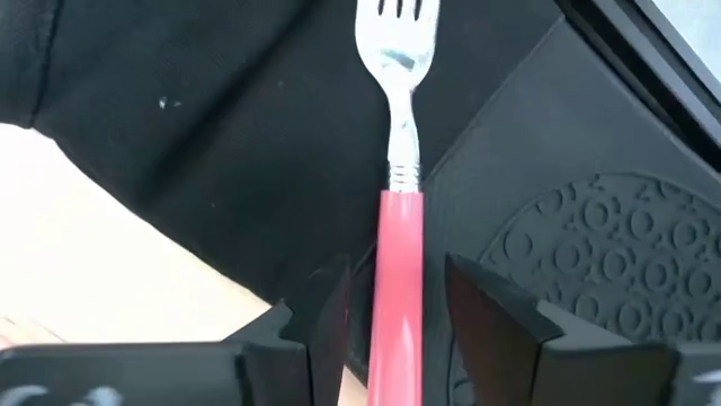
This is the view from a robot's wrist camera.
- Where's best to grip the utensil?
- By its handle, away from the tines.
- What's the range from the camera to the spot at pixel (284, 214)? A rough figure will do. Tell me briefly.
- Looks like 113 mm.
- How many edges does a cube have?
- A cube has 12 edges.
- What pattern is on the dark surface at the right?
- It has a curved patch of raised, ring-like shapes.
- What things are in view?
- A fork with a pinkish-red handle, black fabric, a dark textured surface, some bare skin and the gripper's dark jaws are in view.
